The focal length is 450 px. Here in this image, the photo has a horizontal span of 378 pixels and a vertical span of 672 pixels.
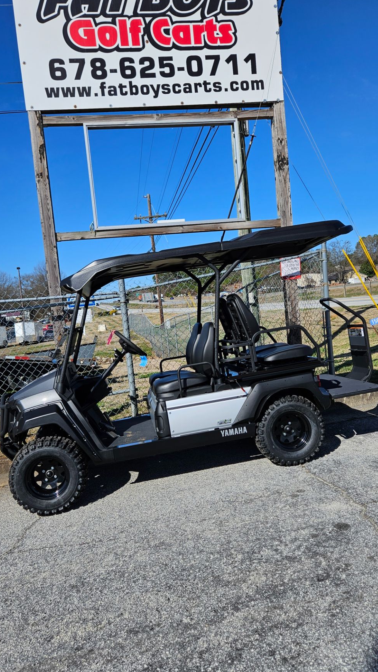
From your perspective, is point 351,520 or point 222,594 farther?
point 351,520

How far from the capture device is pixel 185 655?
2027 mm

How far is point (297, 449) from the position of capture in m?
4.15

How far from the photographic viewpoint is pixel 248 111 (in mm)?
6353

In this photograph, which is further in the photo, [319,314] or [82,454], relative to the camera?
[319,314]

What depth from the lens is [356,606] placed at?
219 centimetres

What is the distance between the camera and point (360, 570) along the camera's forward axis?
2452 millimetres

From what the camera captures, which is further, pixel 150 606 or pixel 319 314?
pixel 319 314

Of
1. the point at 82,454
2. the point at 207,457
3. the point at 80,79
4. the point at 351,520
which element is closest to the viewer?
the point at 351,520

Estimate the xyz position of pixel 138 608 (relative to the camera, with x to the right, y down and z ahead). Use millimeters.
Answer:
(-271, 1448, 2390)

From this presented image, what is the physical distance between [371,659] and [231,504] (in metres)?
1.65

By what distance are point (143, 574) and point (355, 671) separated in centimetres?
128

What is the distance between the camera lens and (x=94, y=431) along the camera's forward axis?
12.8 feet

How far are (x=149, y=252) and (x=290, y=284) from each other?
3221 mm

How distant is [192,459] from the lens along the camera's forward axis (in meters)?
4.63

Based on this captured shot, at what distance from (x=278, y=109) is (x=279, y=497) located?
529 centimetres

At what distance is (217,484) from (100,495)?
3.42 ft

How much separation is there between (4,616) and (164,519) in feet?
4.03

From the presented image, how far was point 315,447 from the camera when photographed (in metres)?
4.12

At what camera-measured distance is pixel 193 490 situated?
3.81 m

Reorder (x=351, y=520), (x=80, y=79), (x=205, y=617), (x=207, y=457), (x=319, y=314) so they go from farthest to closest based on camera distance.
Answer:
(x=319, y=314) → (x=80, y=79) → (x=207, y=457) → (x=351, y=520) → (x=205, y=617)

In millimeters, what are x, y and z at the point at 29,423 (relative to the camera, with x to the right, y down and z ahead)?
(-1309, 716, 3712)

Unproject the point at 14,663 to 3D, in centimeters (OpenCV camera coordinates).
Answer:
(-82, 155, 213)
